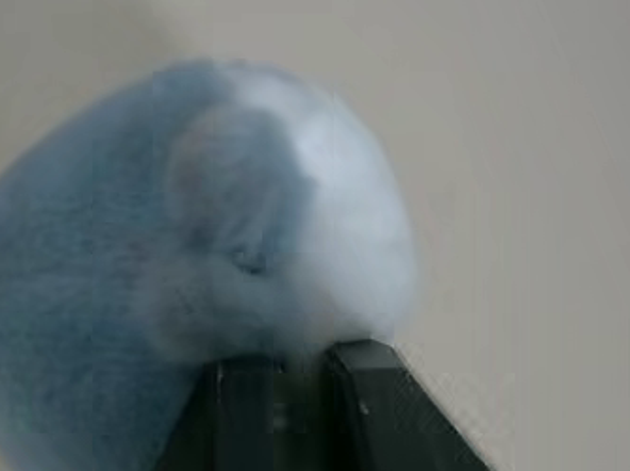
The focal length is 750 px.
Input: Check whether the distance from the camera to the fluffy grey-white pompom ball at 174,283 is below 5.6 centimetres. True or false? (Use "n/a" if it's out of view.)
Output: false
Input: Point 51,349 — depth? Give it in cm.
Output: 8.9 centimetres
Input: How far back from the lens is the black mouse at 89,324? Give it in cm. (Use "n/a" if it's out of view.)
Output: n/a
Input: What distance is there between point 215,202 and point 261,321? Give it in cm.
Output: 1.6 centimetres
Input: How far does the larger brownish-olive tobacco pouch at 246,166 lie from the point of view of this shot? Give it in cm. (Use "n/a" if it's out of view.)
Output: n/a
